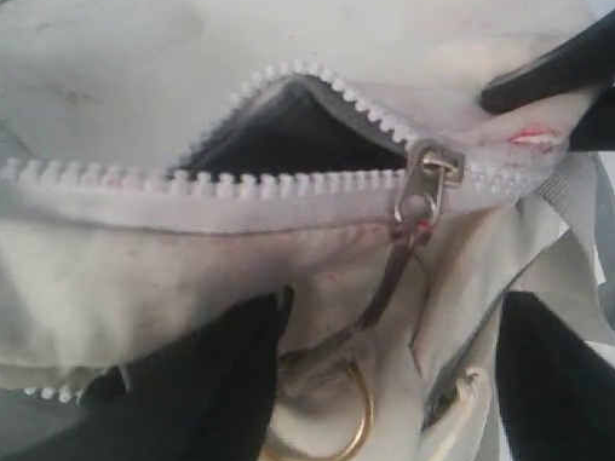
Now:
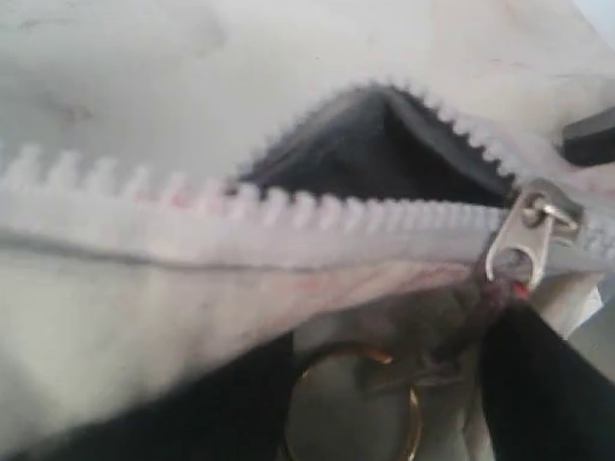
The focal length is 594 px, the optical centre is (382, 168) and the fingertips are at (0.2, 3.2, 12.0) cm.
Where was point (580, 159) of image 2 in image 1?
[496, 108]
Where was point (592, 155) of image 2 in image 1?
[506, 103]
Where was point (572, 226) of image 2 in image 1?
[455, 172]
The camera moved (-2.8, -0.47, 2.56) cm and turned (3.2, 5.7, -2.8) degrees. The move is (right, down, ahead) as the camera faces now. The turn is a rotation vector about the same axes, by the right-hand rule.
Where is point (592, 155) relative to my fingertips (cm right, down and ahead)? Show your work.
Match in image 1: (506, 103)
Lens distortion: small
Corrected for the turn = (506, 103) rotated by (-3.2, -5.7, 2.8) degrees = (447, 142)
Parallax in x = 447 − 592 = -145 px
Pixels from centre = 447 − 382 = 65 px
Depth = (focal length × move right − pixels from centre × move ahead) / parallax = (594 × (-2.8) − 65 × 2.56) / (-145) = (-1663.2 − 166.4) / (-145) = -1829.6 / (-145) = 12.6 cm
Right of the camera = (x − centre x) × depth / focal length = (592 − 382) × 12.6 / 594 = 4.5 cm
Down from the camera = (y − centre y) × depth / focal length = (155 − 168) × 12.6 / 594 = -0.3 cm
Offset = (right, down, depth) − fingertips = (4.5, -0.3, 12.6) − (0.2, 3.2, 12.0) = (4.3, -3.5, 0.6) cm
Between the fingers? no
